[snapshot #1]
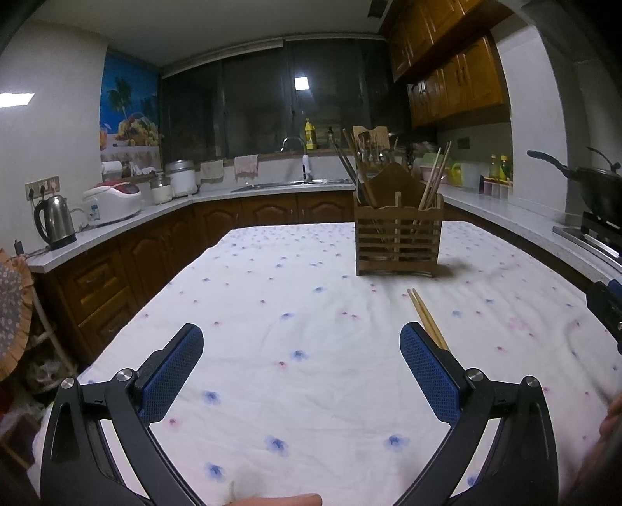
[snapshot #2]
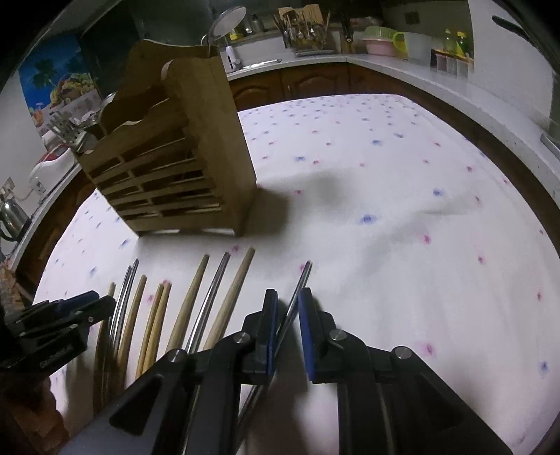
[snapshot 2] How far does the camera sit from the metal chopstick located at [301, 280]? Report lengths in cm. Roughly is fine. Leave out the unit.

13

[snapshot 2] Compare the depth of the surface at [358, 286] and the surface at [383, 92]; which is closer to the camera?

surface at [358, 286]

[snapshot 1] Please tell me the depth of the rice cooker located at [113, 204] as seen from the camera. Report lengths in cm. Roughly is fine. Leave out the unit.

90

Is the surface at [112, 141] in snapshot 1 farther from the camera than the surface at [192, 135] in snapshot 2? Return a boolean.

True

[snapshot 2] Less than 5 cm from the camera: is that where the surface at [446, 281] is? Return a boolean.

False

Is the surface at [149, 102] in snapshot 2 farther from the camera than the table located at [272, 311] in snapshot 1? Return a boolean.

False

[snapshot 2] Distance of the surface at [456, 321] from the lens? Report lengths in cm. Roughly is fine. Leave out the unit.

9

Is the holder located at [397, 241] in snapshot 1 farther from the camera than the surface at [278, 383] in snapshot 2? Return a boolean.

True

